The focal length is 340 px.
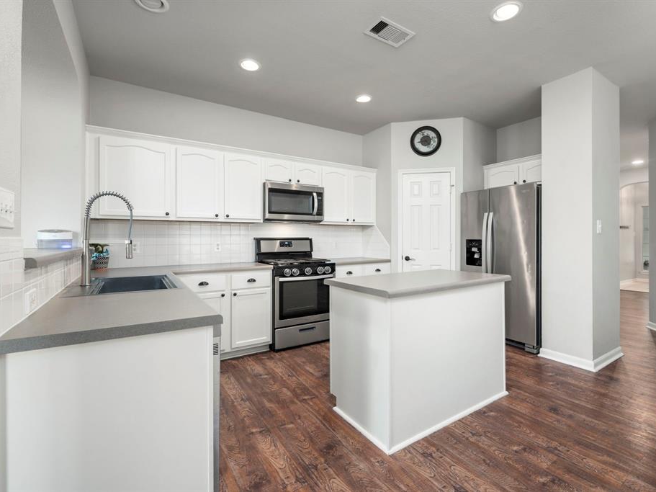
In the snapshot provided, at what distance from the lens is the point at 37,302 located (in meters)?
1.27

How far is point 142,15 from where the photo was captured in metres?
2.29

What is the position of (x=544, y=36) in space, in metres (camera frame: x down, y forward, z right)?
(-1.56, 2.47, 1.61)

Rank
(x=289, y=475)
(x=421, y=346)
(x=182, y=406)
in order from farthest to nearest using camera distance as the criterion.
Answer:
(x=421, y=346)
(x=289, y=475)
(x=182, y=406)

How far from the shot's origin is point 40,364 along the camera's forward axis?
944 millimetres

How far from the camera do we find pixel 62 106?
90.9 inches

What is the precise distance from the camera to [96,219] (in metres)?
3.06

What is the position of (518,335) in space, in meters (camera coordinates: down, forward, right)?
(0.93, 3.45, 1.97)

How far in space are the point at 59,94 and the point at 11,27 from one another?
63.1 inches

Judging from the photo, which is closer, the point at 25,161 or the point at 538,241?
the point at 25,161

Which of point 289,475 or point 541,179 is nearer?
point 289,475

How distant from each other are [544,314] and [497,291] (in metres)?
1.28

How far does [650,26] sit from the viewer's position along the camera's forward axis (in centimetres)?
233

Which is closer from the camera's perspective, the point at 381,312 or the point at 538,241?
the point at 381,312

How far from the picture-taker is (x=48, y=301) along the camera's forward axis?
1458 millimetres

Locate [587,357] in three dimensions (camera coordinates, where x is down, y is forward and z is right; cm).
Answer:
(98, 292, 228)

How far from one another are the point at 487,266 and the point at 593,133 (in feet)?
4.97

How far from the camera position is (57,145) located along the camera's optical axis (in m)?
2.32

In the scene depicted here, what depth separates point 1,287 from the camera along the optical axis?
3.01 feet

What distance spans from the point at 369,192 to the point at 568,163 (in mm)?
2242

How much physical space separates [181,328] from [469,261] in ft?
11.7

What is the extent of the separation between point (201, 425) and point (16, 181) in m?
0.96

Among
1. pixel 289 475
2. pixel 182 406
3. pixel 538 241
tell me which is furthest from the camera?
pixel 538 241
